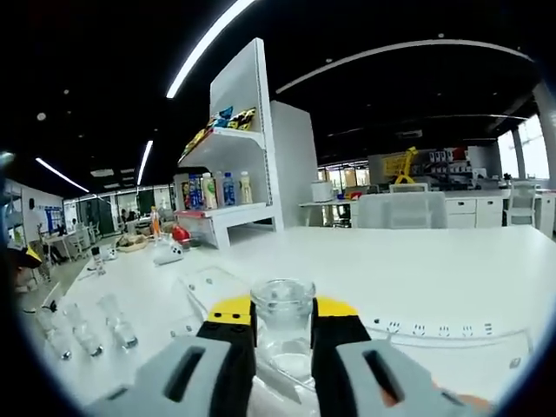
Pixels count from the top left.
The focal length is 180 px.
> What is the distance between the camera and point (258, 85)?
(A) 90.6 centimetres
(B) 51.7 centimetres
(A)
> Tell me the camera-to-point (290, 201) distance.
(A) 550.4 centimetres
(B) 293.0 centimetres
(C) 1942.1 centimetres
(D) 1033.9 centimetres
(B)
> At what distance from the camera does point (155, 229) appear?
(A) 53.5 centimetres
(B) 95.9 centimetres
(B)
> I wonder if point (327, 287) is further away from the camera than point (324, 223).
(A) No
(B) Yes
(A)
